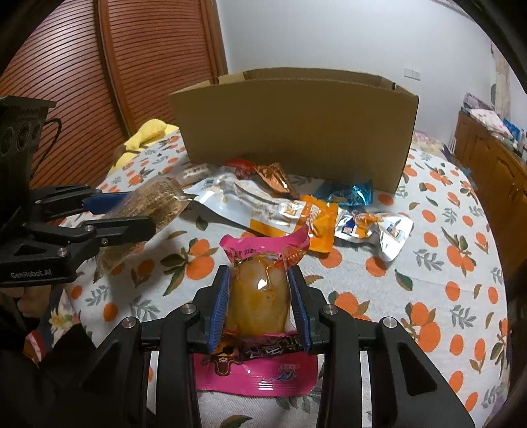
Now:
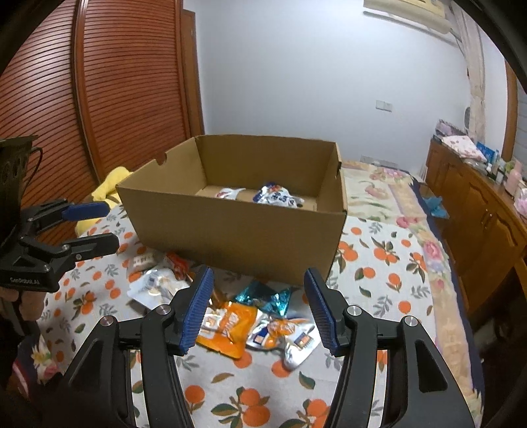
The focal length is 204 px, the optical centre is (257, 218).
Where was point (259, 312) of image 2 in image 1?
[339, 208]
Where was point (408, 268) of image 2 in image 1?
[462, 191]
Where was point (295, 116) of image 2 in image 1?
hidden
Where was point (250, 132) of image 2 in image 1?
hidden
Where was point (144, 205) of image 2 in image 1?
[206, 104]
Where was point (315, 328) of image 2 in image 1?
[401, 221]
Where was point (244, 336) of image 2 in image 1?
[331, 227]
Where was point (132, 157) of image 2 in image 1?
[163, 113]
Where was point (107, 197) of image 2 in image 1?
[141, 146]
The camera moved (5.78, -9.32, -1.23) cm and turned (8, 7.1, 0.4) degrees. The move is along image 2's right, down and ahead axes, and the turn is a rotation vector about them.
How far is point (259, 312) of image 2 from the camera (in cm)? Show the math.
In image 1: (339, 208)
Lens distortion: too large to triangulate
Depth ≈ 22.1 cm
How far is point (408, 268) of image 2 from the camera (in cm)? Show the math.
In image 1: (462, 191)
Lens distortion: too large to triangulate
Depth ≈ 24.7 cm
